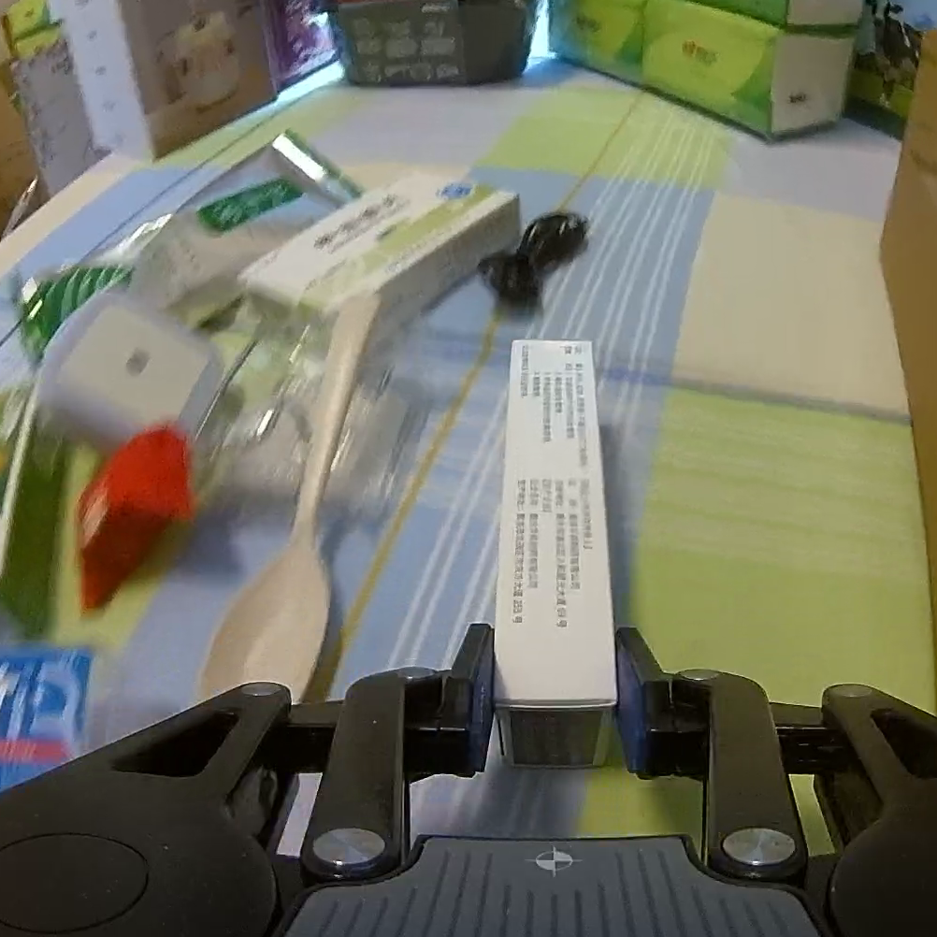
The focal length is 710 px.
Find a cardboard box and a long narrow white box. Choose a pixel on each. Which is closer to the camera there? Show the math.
Cardboard box: at (162, 13), depth ≈ 38.6 cm
Long narrow white box: at (556, 658), depth ≈ 13.0 cm
Compare the depths: 13.0 < 38.6
Answer: long narrow white box
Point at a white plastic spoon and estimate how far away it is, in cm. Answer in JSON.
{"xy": [271, 633], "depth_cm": 18.5}
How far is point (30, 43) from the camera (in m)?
0.91
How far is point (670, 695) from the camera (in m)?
0.10
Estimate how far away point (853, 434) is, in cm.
24.8
